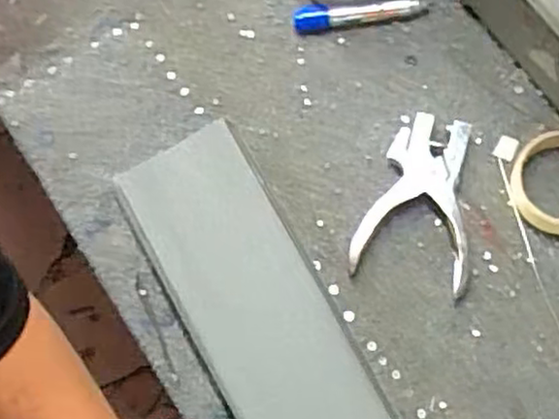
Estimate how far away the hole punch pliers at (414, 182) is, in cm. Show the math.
Edges: (454, 121), (455, 302)
Physical size across the view ~ 15.3 cm
Size in the image = sqrt((455 - 454)**2 + (302 - 121)**2) = 181 px
Focal length ~ 710 px
Depth = focal length * physical size / size in the image = 710 * 15.3 / 181 = 60.0 cm
